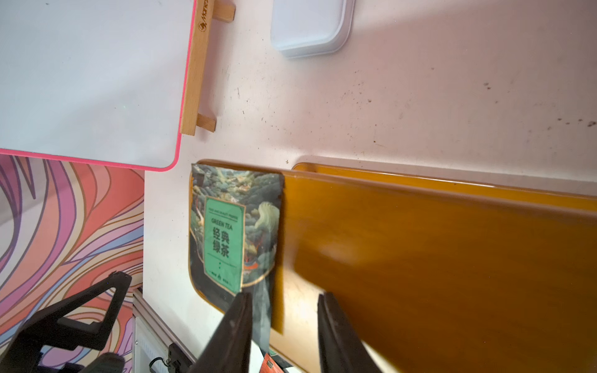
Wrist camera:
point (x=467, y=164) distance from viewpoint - 17cm.
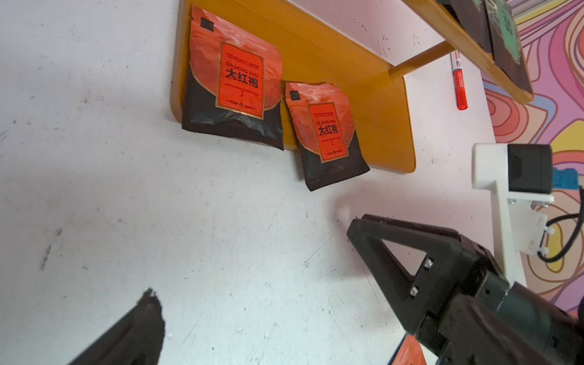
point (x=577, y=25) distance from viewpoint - 58cm.
